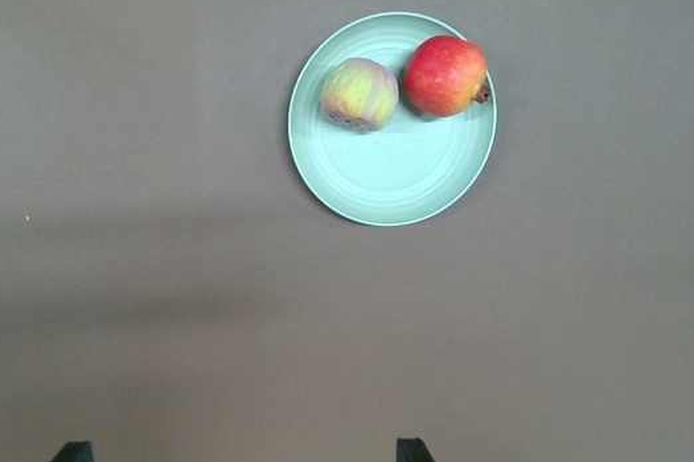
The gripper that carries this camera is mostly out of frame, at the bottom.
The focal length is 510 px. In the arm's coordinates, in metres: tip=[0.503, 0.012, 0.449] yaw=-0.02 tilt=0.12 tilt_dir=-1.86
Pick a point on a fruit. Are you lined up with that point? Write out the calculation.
Fruit: pixel (360, 95)
Spot straight below the gripper: (278, 224)
Gap right in the image ≈ 0.081 m
Gap up in the image ≈ 0.137 m
Image right, in the arm's axes = (cos(yaw), sin(yaw)) = (cos(-0.02), sin(-0.02)) = (1.000, -0.020)
Image up, in the arm's axes = (-sin(yaw), cos(yaw)) = (0.020, 1.000)
Move = gap right * image right + gap up * image up = 0.081 * (1.000, -0.020) + 0.137 * (0.020, 1.000) = (0.084, 0.135) m
Goal = tip + move = (0.503, 0.012) + (0.084, 0.135) = (0.587, 0.147) m
Distance to move = sqrt(0.084^2 + 0.135^2) = 0.159 m
Lined up (within 0.02 m)? 0.159 >= 0.02, so no
